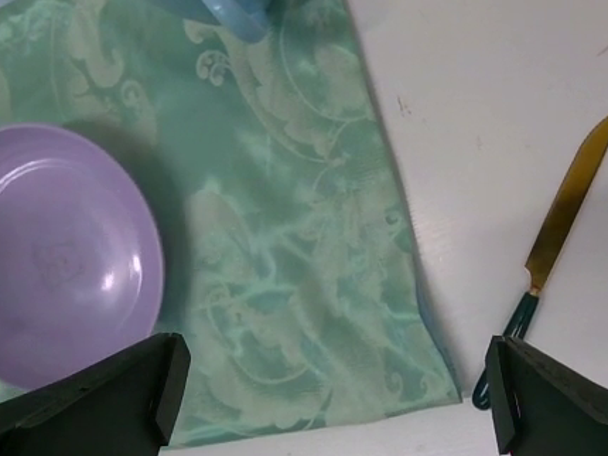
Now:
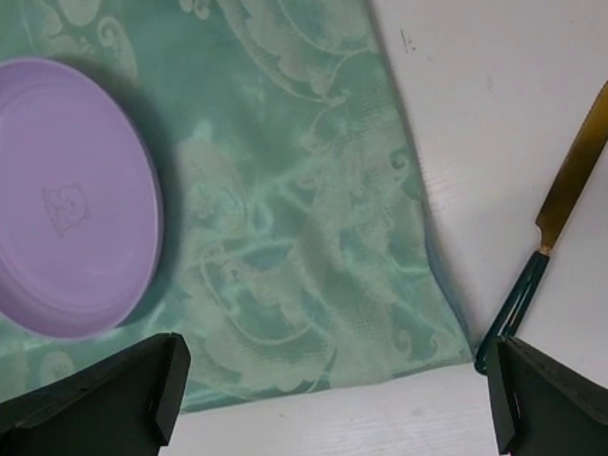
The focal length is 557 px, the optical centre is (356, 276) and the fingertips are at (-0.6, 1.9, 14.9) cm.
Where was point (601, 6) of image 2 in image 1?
[575, 74]
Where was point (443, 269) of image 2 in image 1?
[432, 316]
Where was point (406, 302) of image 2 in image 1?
[398, 346]
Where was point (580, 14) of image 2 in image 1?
[557, 82]
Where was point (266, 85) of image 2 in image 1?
[273, 146]
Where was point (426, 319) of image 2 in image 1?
[416, 362]
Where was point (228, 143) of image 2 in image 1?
[236, 197]
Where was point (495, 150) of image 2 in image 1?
[483, 204]
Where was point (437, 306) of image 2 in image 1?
[426, 350]
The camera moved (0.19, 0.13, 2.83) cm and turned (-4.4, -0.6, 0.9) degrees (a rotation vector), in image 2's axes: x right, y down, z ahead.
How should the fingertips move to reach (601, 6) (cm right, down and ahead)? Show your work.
Same point in image 1: (575, 74)
Lens distortion: too large to triangulate
Estimated depth ~ 28.3 cm
Right of the camera ~ 12.6 cm
Down from the camera ~ -13.9 cm
Offset = (right, down, depth) - fingertips = (12.6, -13.9, 28.3) - (-0.6, 1.9, 14.9) = (13.2, -15.8, 13.4) cm
Would closing now pinch that exact spot? no
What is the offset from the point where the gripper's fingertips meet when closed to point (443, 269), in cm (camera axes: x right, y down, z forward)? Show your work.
Same point in image 1: (432, 316)
Lens distortion: small
Corrected for the turn = (432, 316) rotated by (4.4, 0.6, -0.9) degrees = (438, 272)
Parallax in x = 438 - 443 = -5 px, too small to triangulate
Estimated depth ~ 33.5 cm
Right of the camera = (x - centre x) * depth / focal length = (443 - 356) * 33.5 / 557 = 5.2 cm
Down from the camera = (y - centre y) * depth / focal length = (269 - 276) * 33.5 / 557 = -0.4 cm
Offset = (right, down, depth) - fingertips = (5.2, -0.4, 33.5) - (-0.6, 1.9, 14.9) = (5.8, -2.3, 18.6) cm
Would closing now pinch that exact spot? no
